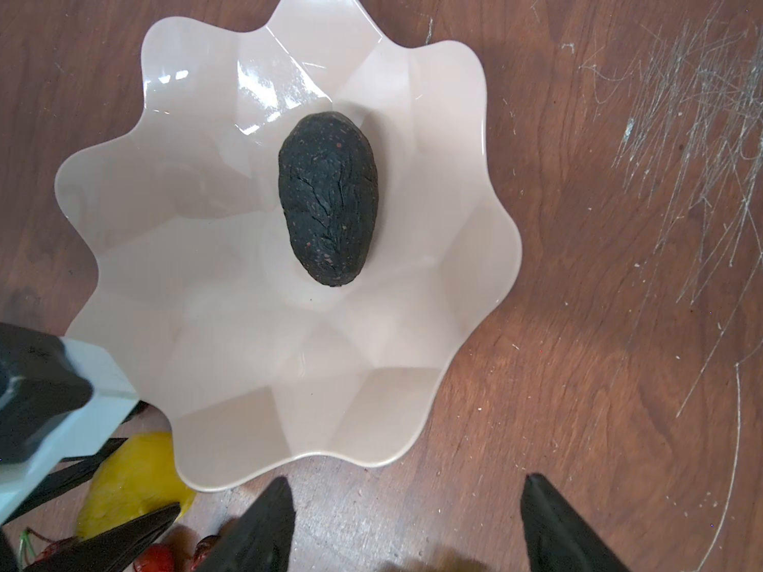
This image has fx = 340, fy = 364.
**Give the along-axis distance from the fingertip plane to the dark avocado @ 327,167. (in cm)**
Approx. 12.7 cm.

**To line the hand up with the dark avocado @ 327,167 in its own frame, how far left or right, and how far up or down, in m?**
Left 0.040 m, then up 0.064 m.

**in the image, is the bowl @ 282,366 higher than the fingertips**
Yes.

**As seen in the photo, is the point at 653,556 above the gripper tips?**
No.

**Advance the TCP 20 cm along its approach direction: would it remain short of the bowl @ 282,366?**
No.

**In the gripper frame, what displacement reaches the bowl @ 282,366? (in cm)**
Left 7.7 cm, then down 4.6 cm, then forward 11.5 cm.

